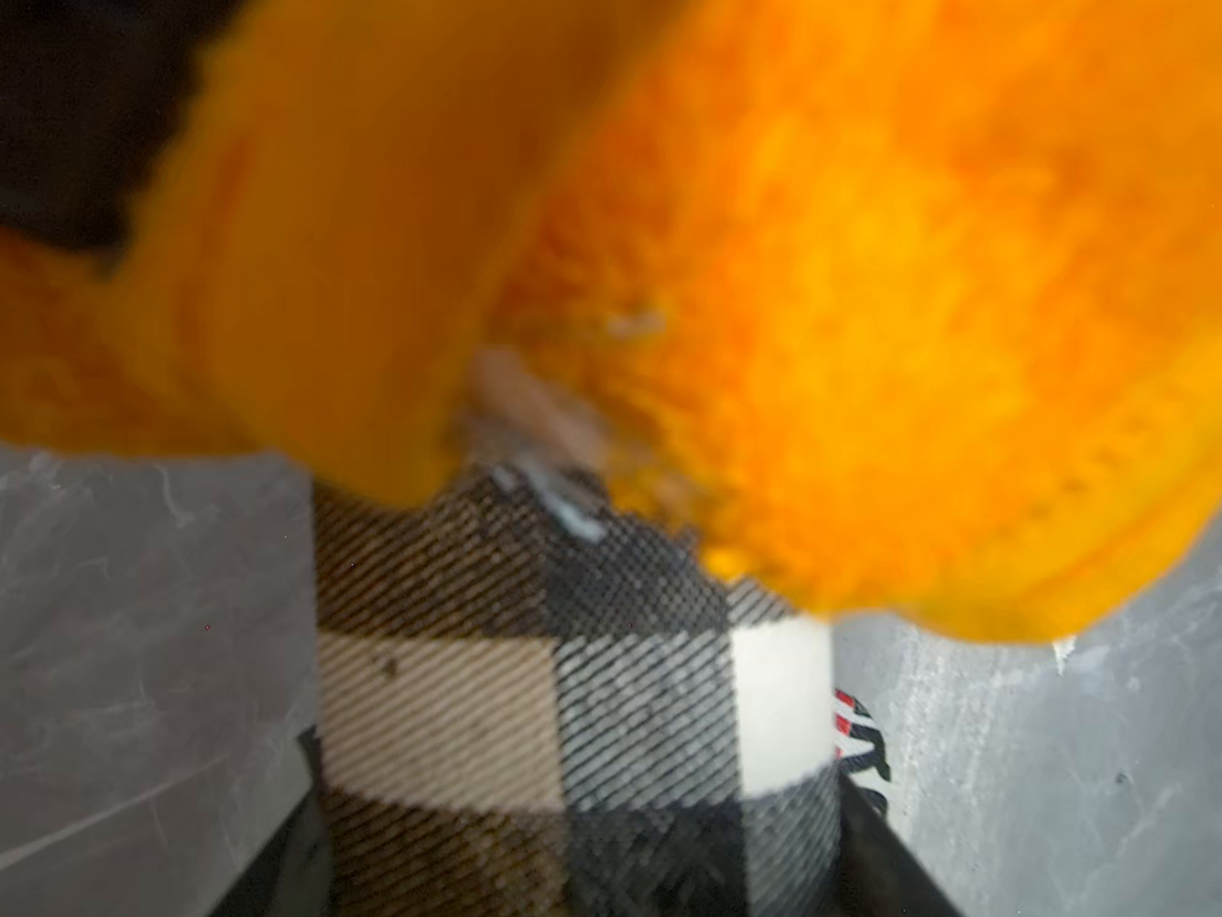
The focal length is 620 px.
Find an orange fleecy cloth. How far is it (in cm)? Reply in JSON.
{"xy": [917, 255], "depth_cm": 5.0}
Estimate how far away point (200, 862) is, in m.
0.22
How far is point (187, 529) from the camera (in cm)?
24.2
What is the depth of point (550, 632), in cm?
6.4
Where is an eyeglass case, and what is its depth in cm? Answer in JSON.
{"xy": [564, 710], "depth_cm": 6.3}
